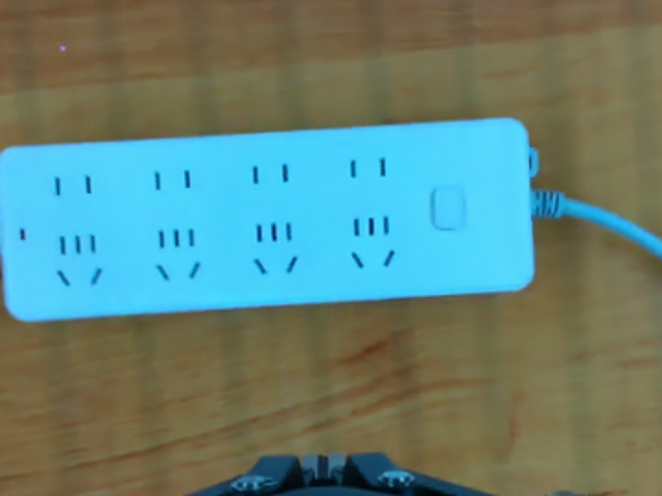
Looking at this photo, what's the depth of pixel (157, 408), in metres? It's roughly 0.383 m from the lens.
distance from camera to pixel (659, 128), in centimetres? Its depth is about 38.2 cm.
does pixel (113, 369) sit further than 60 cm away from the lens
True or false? False
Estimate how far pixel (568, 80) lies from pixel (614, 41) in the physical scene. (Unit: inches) 1.1 in or so.
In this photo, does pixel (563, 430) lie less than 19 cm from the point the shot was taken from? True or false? False
